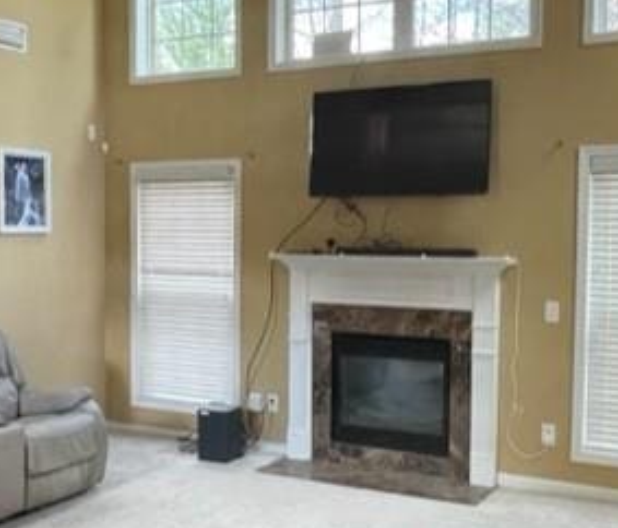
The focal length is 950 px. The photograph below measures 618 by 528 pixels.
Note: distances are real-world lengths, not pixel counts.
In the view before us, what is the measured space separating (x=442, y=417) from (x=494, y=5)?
2.63 metres

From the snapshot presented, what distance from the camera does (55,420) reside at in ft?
17.5

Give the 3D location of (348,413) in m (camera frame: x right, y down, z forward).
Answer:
(0.26, 1.03, 6.57)

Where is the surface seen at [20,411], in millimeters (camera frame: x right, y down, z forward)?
(-1754, 899, 5588)

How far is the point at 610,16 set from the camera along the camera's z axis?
19.2 ft

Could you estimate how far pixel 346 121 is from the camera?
6393mm

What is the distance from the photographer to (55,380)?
686 cm

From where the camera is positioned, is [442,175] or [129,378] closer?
[442,175]

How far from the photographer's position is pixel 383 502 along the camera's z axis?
5.62 metres

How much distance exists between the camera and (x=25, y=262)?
6525 mm

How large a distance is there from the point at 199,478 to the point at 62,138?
107 inches

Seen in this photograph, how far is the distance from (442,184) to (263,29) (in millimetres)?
1754

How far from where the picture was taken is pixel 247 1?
267 inches

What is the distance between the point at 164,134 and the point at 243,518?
314 centimetres

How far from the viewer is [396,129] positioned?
6.24 metres

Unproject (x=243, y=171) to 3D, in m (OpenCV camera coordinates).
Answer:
(-0.48, -0.67, 6.84)

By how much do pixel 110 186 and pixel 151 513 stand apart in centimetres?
302

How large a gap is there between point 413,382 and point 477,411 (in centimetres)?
46

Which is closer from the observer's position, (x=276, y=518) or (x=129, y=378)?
(x=276, y=518)

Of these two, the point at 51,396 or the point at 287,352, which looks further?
the point at 287,352

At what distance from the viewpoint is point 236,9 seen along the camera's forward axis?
685 cm
